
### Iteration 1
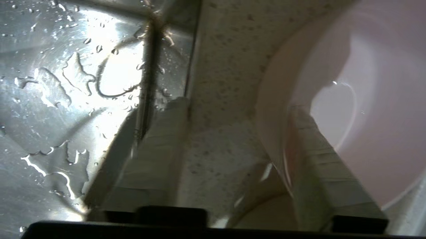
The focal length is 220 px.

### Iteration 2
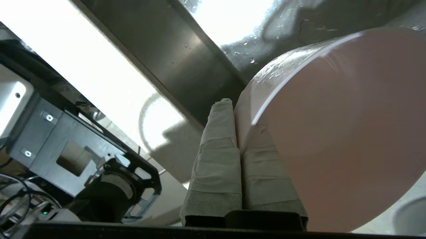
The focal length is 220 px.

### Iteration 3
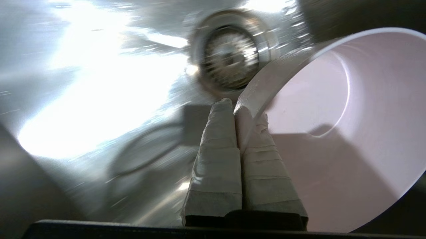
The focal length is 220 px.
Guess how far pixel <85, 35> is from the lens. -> 28.0 cm
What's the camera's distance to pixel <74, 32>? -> 27.6 cm

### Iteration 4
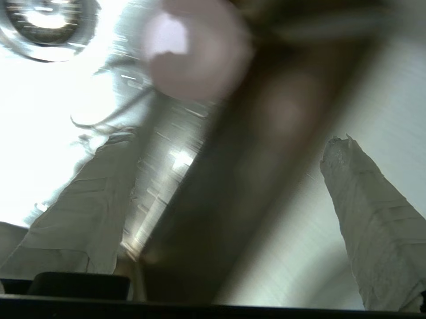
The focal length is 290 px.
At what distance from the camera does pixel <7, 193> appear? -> 36.7 cm
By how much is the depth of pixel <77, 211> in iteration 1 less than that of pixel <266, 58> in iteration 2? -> 10.9 cm
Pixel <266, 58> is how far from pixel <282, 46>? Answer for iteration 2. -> 3.8 cm
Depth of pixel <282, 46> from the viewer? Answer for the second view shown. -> 40.7 cm
